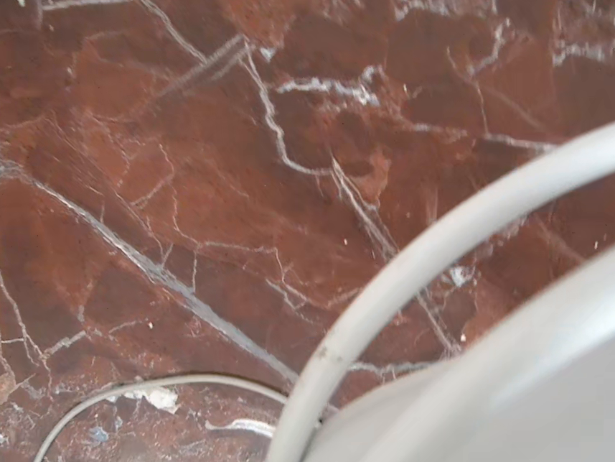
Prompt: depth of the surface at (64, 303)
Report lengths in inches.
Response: That's 10.3in.

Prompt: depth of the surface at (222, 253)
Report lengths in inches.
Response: That's 10.5in.

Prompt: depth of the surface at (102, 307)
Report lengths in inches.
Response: That's 10.3in.

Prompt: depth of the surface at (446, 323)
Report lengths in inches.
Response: That's 10.8in.

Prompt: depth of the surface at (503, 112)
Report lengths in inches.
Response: That's 11.0in.

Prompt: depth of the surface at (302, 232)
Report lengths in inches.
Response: That's 10.6in.

